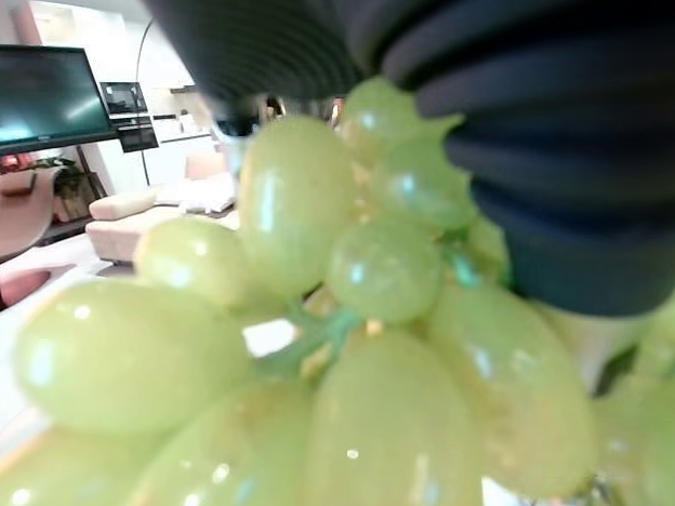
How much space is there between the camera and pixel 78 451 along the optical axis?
0.049 meters

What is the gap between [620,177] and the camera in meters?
0.042

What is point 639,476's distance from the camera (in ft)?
0.205

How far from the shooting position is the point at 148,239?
8.6 centimetres

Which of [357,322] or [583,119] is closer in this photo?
[583,119]

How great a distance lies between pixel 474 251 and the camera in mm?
61

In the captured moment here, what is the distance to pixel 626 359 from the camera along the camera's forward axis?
64 millimetres

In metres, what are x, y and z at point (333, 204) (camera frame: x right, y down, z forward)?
(-0.001, -0.009, 0.060)

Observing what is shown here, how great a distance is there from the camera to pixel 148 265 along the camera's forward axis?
2.46 inches

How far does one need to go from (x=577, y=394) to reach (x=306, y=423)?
0.142 ft

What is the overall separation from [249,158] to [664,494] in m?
0.114

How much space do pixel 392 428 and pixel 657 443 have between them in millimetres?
57

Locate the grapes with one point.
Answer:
[313,317]

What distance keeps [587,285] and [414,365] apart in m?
0.029

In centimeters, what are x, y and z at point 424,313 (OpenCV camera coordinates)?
(1.5, 1.0, 5.6)

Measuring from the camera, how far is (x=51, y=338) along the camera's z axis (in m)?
0.048

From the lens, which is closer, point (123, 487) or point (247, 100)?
point (123, 487)
